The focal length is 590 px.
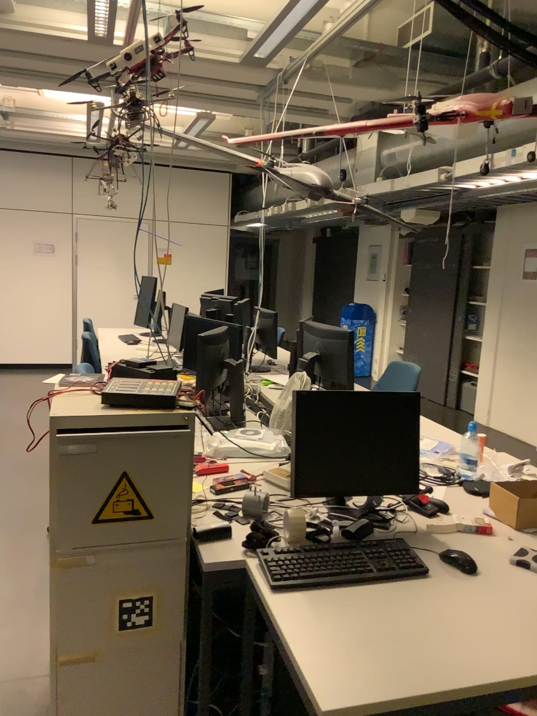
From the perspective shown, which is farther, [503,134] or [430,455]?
[503,134]

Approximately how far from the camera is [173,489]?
5.79ft

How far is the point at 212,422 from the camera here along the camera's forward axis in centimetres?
280

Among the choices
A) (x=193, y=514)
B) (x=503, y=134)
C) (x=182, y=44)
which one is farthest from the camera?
(x=503, y=134)

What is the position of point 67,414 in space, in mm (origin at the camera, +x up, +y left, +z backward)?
(-184, 577, -1712)

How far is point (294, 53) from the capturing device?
364 cm

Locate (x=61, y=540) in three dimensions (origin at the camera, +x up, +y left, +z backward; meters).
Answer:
(-0.54, 0.59, -1.70)

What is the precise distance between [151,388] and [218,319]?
2060 mm

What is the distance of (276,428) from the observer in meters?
2.77

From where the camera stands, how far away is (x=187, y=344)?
3.13 meters

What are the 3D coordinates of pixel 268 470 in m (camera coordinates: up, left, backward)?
(-0.47, 0.00, -2.35)

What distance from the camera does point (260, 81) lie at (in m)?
4.05

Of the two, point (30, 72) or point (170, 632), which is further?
point (30, 72)

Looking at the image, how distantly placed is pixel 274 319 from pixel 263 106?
1.57 m

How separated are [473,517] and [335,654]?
948mm

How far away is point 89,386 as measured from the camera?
1926 millimetres

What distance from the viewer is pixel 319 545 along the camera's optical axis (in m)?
1.74

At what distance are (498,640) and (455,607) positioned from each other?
0.46ft

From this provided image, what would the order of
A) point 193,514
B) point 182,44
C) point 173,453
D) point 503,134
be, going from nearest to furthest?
point 173,453 < point 193,514 < point 182,44 < point 503,134

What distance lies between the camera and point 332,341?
124 inches

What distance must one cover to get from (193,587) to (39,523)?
6.29 ft

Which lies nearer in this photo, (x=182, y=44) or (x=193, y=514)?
(x=193, y=514)

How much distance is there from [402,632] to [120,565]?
822 mm
